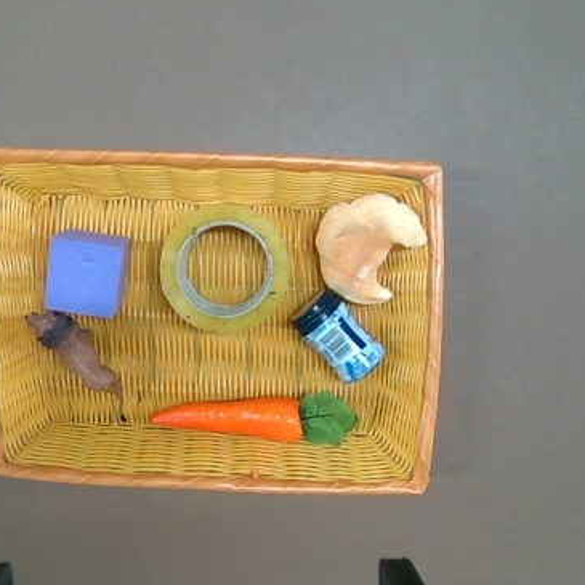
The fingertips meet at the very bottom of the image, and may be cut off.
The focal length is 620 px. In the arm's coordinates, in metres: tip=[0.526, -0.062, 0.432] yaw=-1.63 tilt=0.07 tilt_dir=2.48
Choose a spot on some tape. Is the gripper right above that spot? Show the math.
Tape: pixel (223, 318)
Going straight down, the gripper lands at: (240, 334)
Error right in the image ≈ -0.015 m
Error up in the image ≈ 0.015 m
Image right, in the arm's axes = (cos(yaw), sin(yaw)) = (cos(-1.63), sin(-1.63)) = (-0.059, -0.998)
Image up, in the arm's axes = (-sin(yaw), cos(yaw)) = (0.998, -0.059)
Move = error right × image right + error up × image up = -0.015 × (-0.059, -0.998) + 0.015 × (0.998, -0.059) = (0.016, 0.014) m
New position = tip + move = (0.526, -0.062) + (0.016, 0.014) = (0.542, -0.048) m
Distance to move = √(0.016² + 0.014²) = 0.021 m
Lined up (within 0.02 m)? 0.021 ≥ 0.02, so no
